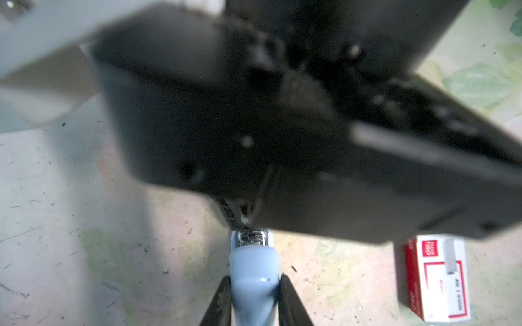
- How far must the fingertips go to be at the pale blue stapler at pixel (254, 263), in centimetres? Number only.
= 1.5
